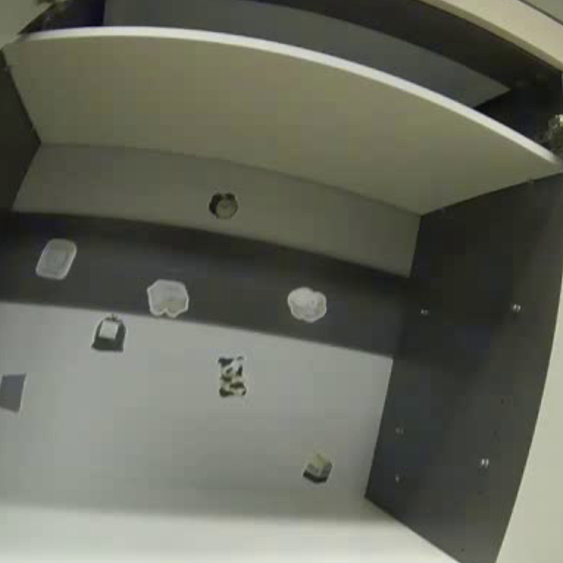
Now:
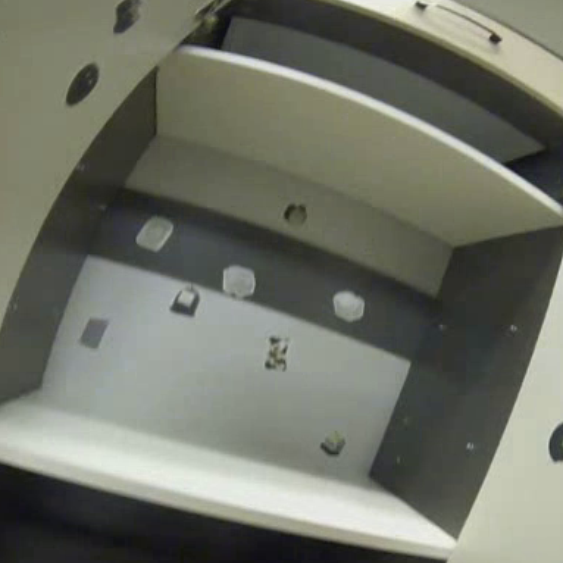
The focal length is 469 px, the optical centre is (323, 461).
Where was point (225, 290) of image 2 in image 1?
[154, 312]
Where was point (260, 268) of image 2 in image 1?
[192, 278]
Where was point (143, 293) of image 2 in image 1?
[57, 333]
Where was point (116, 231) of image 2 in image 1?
[10, 265]
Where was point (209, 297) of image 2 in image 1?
[136, 324]
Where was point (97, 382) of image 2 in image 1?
[24, 453]
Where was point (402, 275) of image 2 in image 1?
[364, 257]
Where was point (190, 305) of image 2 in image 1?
[115, 337]
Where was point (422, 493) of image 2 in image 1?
[433, 515]
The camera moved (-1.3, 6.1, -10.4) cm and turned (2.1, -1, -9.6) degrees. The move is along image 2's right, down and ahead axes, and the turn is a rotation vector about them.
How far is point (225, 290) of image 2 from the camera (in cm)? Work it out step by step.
Match in image 1: (154, 312)
Lens distortion: too large to triangulate
Depth by eye ≈ 55.5 cm
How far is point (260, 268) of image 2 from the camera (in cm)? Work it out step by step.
Match in image 1: (192, 278)
Lens distortion: too large to triangulate
Depth by eye ≈ 55.9 cm
